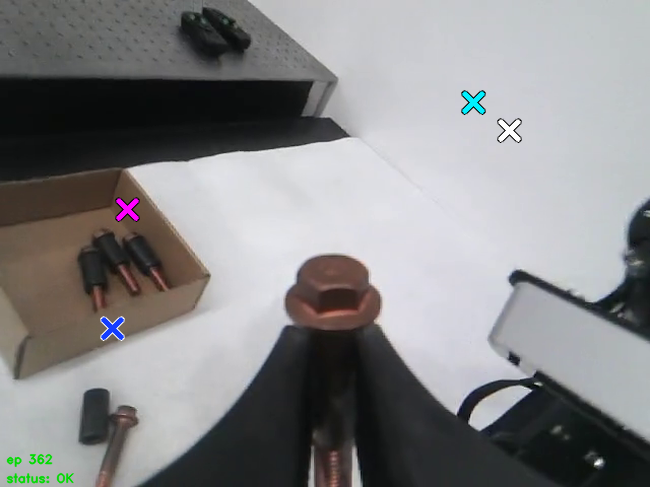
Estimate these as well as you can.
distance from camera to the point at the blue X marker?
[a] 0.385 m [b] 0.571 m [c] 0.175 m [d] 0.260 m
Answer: [a]
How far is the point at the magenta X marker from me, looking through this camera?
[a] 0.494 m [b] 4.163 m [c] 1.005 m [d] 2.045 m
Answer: [a]
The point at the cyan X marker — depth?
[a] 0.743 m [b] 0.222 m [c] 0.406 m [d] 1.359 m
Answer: [a]
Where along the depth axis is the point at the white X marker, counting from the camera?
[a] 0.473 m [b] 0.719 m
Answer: [b]
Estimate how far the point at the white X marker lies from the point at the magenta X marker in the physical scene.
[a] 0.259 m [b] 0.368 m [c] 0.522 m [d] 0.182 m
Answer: [c]
